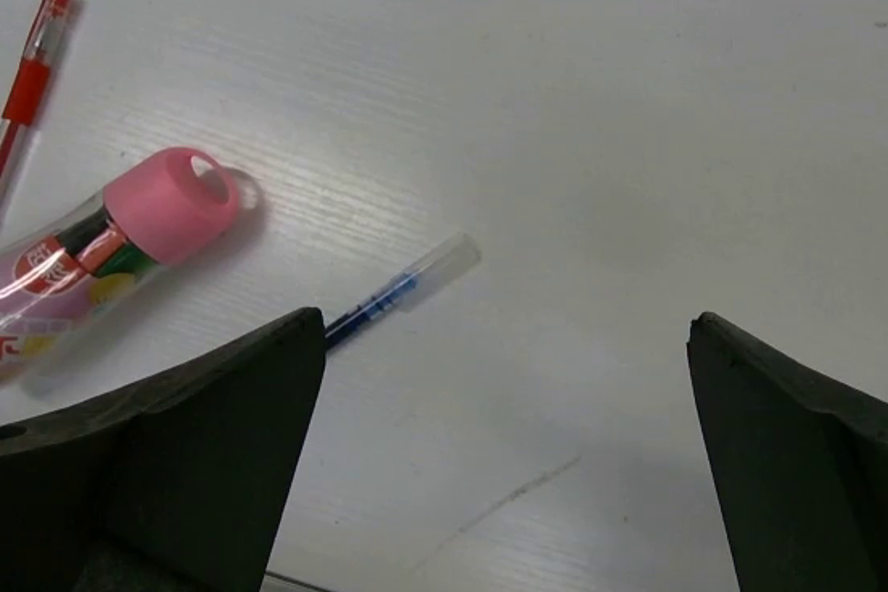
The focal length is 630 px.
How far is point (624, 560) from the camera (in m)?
0.282
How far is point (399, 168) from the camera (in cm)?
29.5
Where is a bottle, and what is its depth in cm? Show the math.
Location: (158, 211)
Endpoints: (72, 213), (127, 294)
Apparent size = √((127 − 72)² + (294 − 213)²) = 98 px
True size ≈ 3.9 cm
Distance = focal length × true size ÷ apparent size = 630 × 3.9 ÷ 98 = 25.1 cm
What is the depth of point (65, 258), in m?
0.247
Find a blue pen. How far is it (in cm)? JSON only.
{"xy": [456, 256], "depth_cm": 29.2}
